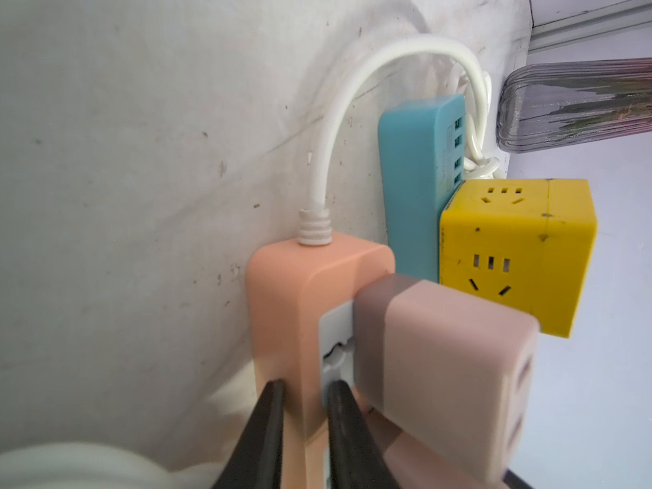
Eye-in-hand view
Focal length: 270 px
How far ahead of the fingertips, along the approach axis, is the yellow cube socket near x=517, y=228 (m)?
Roughly 0.06 m.
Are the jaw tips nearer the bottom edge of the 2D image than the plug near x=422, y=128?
Yes.
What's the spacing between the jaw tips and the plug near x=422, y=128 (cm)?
Roughly 13 cm.
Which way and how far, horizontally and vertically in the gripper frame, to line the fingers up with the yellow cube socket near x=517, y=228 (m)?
0.10 m right, then 0.03 m up.
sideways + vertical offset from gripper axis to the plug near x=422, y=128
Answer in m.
0.06 m right, then 0.07 m up.
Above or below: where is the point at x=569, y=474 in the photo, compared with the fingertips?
Below.
